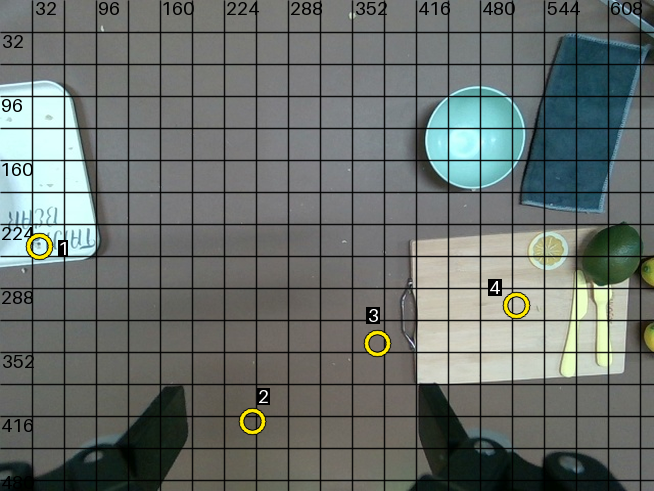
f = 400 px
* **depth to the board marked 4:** 60.6 centimetres
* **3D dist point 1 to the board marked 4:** 75.0 centimetres
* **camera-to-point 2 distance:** 66.5 centimetres
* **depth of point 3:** 63.5 centimetres
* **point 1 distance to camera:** 61.5 centimetres
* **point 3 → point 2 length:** 25.2 centimetres
